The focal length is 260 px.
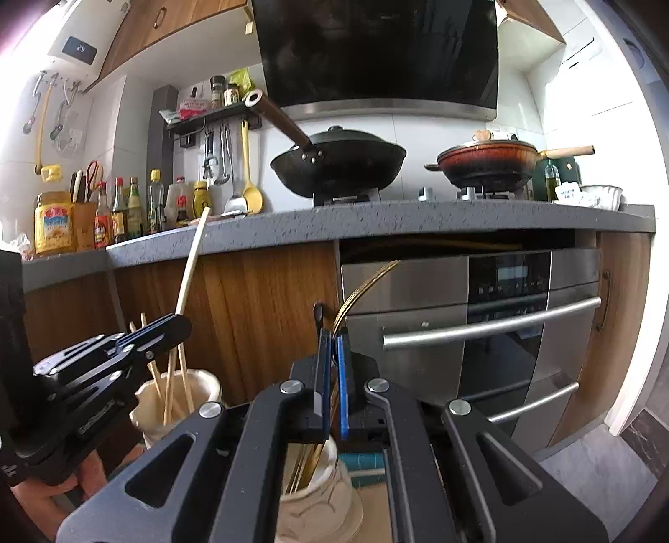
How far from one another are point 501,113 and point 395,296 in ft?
3.53

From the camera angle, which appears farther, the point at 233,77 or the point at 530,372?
the point at 233,77

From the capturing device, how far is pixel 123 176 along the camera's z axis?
685 mm

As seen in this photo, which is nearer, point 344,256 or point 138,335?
point 138,335

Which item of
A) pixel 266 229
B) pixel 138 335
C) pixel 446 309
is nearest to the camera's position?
pixel 138 335

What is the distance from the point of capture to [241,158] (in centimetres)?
86.5

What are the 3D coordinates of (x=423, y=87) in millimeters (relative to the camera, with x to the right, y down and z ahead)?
(335, -680, 711)

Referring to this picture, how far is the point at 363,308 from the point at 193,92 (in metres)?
1.16

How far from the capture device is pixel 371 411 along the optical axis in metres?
0.07

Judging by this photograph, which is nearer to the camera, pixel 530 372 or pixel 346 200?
pixel 530 372

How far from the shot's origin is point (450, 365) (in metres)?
0.39

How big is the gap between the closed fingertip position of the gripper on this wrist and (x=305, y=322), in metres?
0.27

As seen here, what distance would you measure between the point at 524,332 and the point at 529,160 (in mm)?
451

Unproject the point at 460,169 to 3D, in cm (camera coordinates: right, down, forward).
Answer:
(34.6, -28.0, 58.8)

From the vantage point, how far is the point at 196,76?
2.505 feet

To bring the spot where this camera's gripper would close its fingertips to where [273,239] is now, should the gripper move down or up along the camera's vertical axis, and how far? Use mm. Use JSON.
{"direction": "up", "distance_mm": 83}

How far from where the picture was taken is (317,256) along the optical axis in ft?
1.22

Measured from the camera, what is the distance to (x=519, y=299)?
363mm

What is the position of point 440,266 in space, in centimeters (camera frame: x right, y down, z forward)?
(16.3, -1.2, 36.3)

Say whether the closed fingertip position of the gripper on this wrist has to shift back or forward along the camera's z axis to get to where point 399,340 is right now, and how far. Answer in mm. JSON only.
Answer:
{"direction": "forward", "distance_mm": 213}

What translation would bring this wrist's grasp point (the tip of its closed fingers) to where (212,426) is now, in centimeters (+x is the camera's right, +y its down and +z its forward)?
(-3.6, 0.8, -6.9)

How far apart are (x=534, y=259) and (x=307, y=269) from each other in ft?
1.30

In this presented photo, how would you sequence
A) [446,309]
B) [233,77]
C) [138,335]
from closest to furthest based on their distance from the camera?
[138,335] < [446,309] < [233,77]

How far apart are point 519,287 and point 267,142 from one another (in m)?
0.94

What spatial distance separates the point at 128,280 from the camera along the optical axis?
39.9 cm

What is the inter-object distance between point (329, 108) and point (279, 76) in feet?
0.72

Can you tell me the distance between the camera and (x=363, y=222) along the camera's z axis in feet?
1.08
